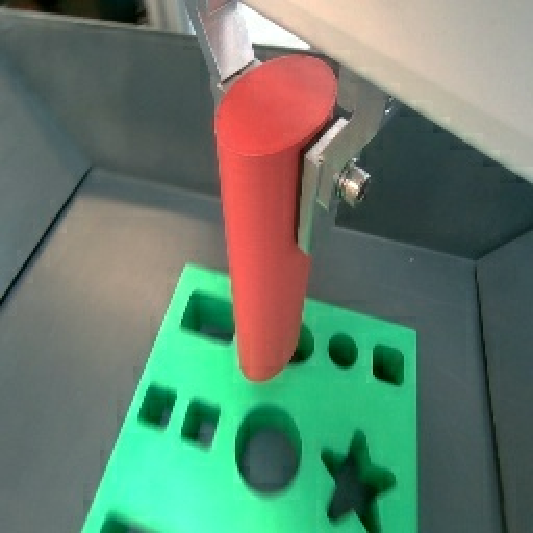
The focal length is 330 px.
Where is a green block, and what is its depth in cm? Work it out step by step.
Position in the image: (342, 409)
Edges: (134, 399), (415, 399)
Apparent size = 415 - 134 = 281 px
True size ≈ 23.6 cm
Depth = focal length · true size / apparent size = 330 · 23.6 / 281 = 27.7 cm
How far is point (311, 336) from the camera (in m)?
0.303
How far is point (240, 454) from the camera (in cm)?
28.7
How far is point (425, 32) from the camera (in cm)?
6.6
